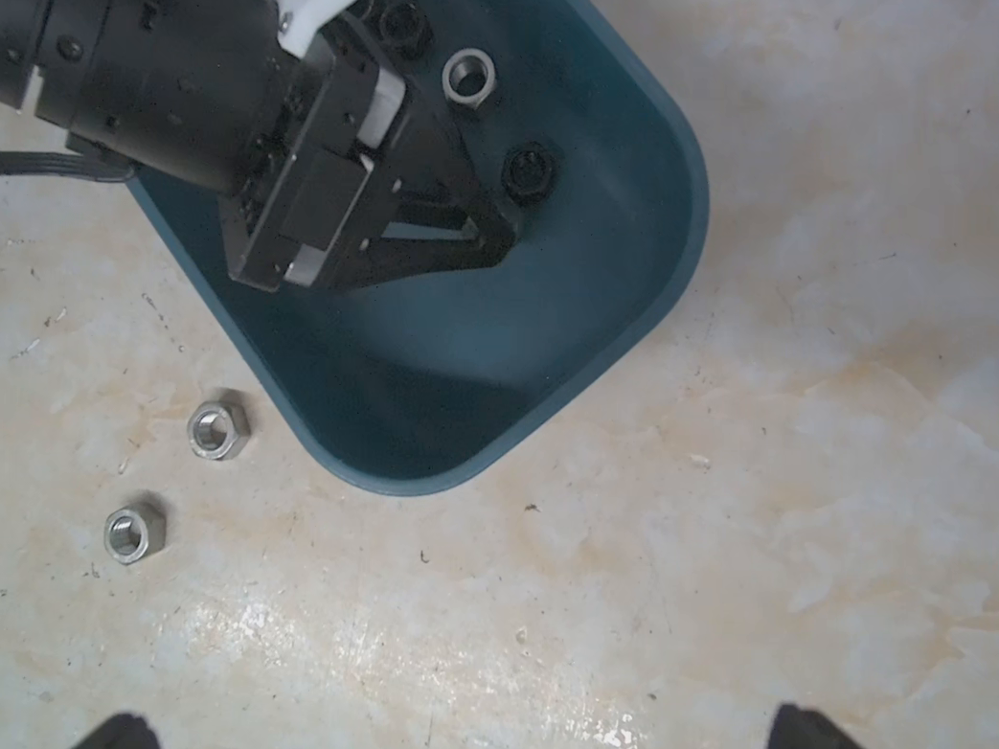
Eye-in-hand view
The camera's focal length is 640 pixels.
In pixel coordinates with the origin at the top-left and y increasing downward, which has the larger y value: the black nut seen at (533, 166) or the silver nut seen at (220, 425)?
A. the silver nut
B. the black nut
A
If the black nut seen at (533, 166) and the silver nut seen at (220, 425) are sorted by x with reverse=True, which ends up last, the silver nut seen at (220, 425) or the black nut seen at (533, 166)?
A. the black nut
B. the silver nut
B
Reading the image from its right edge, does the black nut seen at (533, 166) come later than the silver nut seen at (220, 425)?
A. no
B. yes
A
